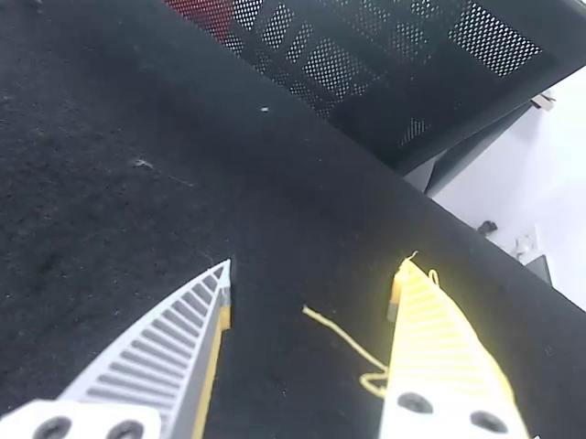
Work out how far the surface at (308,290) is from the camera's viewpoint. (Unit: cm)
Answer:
The camera is 26.3 centimeters from the surface at (308,290).
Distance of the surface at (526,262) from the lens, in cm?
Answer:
The surface at (526,262) sits about 158.1 centimeters away.
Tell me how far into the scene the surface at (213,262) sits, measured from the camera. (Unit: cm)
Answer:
Around 24.1 centimeters.
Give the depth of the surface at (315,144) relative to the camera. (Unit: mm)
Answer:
It's about 376 millimeters away.
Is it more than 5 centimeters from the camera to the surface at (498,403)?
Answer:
Yes.
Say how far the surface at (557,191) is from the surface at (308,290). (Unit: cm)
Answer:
Just about 170.4 centimeters.
